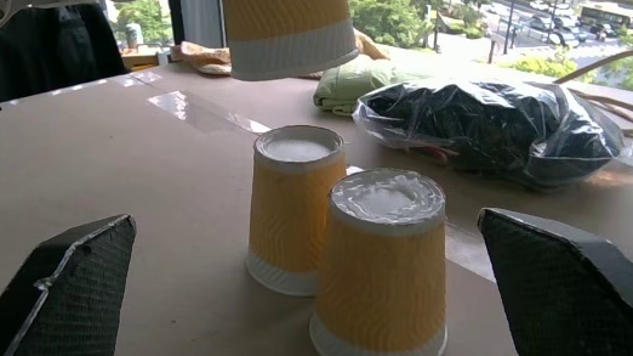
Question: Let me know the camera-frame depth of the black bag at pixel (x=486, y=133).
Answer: 37.2 cm

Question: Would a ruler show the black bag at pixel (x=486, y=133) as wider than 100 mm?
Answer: no

